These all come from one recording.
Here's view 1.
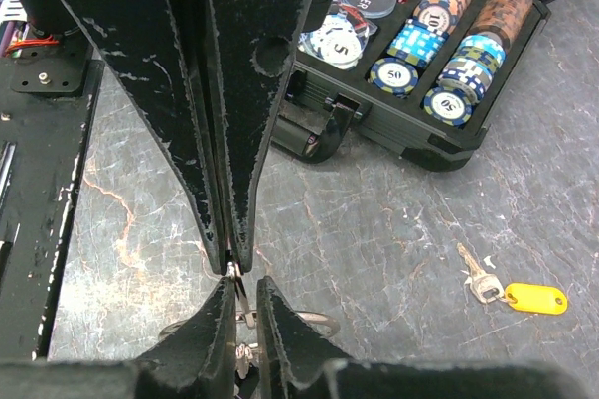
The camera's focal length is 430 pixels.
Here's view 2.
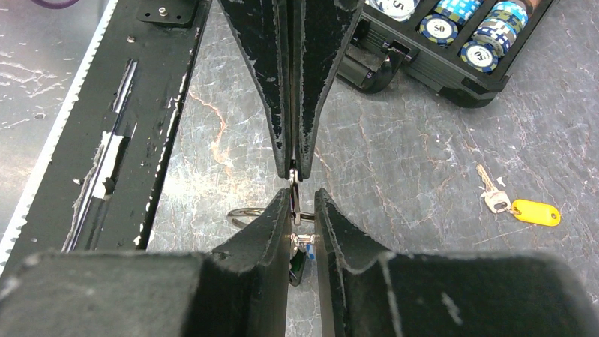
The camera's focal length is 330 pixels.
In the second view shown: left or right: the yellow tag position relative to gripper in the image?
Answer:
Right.
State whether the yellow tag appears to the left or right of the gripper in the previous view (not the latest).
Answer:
Right.
